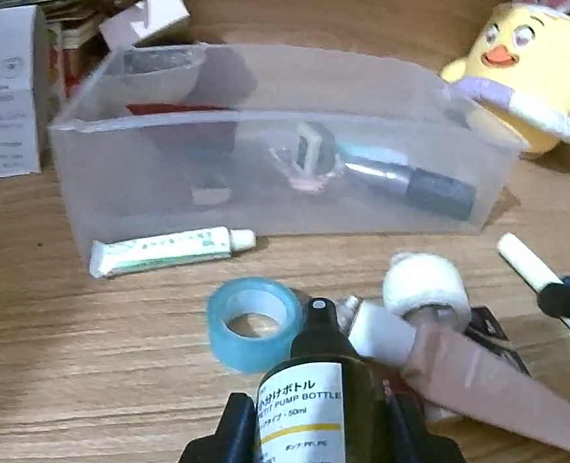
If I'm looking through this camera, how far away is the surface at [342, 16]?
About 39.9 cm.
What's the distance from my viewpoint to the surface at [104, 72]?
About 22.6 cm.
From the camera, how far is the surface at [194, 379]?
About 15.2 cm.
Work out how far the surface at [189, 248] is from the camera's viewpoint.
About 19.9 cm.
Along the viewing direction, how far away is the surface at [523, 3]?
About 32.8 cm.
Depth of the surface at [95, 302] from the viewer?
About 17.9 cm.
